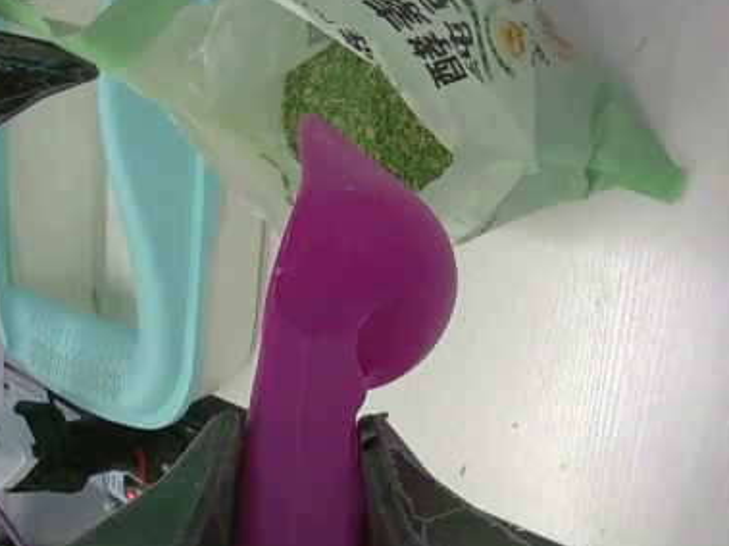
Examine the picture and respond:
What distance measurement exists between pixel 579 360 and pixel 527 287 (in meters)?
0.06

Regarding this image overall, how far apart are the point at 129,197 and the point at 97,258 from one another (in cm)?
30.8

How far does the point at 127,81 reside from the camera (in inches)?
10.87

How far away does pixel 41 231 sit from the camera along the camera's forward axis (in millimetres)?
778

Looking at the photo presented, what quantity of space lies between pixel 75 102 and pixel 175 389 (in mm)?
370

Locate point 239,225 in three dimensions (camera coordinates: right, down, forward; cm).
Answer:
(-10.2, -3.7, 61.0)

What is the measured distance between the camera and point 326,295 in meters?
0.16

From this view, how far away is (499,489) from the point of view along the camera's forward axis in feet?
1.68

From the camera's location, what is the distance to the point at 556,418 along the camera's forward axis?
0.48 m

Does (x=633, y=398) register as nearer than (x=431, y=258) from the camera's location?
No

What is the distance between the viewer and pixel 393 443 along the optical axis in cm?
12.4

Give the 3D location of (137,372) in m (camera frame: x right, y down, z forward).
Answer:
(-0.185, 0.081, 0.596)

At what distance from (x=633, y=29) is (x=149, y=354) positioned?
0.40 meters

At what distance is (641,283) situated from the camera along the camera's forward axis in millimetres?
450

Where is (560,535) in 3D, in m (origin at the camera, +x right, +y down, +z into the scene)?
(0.128, 0.172, 0.485)

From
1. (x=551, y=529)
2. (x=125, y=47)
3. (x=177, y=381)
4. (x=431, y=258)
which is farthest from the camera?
(x=177, y=381)

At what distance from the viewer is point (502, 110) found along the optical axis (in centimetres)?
32.3

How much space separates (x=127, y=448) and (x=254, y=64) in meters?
0.57

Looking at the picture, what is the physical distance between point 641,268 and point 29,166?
599 mm

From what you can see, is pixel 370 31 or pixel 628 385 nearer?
pixel 370 31

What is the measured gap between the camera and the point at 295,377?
14.5 centimetres

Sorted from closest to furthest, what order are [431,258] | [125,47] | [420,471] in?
1. [420,471]
2. [431,258]
3. [125,47]

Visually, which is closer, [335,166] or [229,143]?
[335,166]
